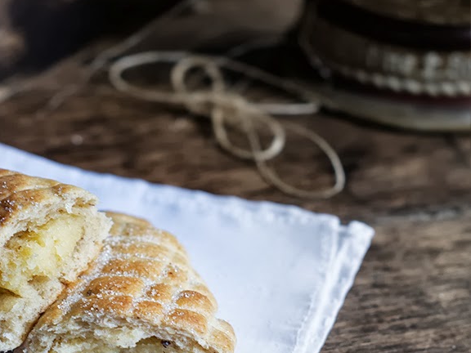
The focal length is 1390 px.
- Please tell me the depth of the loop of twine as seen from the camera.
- 73.9 centimeters
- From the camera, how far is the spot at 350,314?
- 56.5 centimeters
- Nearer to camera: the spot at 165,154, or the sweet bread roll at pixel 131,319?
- the sweet bread roll at pixel 131,319
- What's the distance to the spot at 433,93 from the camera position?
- 71.1 centimeters
